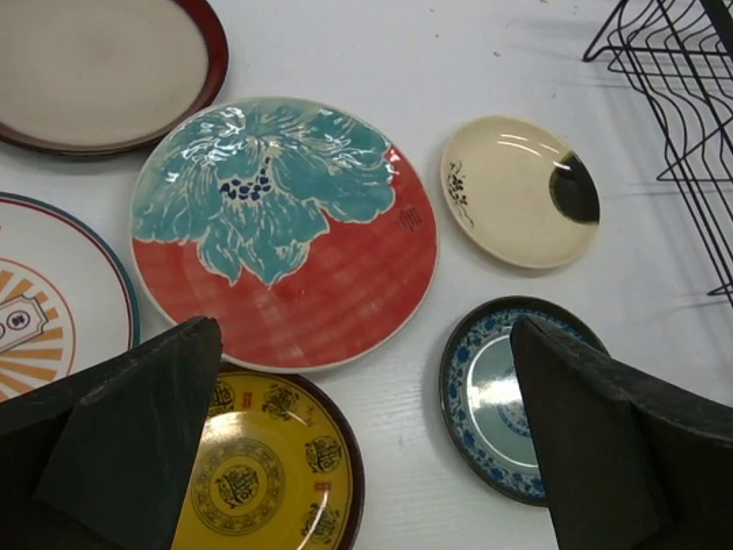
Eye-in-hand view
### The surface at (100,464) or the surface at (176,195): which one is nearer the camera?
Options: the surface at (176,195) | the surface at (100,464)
the surface at (100,464)

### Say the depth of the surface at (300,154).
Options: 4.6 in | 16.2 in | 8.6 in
16.2 in

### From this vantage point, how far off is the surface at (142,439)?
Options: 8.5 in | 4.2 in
4.2 in

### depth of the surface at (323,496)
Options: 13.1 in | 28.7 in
13.1 in

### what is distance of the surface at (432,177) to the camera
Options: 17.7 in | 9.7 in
17.7 in

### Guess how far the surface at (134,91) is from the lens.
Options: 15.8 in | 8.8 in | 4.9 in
15.8 in

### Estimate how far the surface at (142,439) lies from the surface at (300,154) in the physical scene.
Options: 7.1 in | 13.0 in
13.0 in

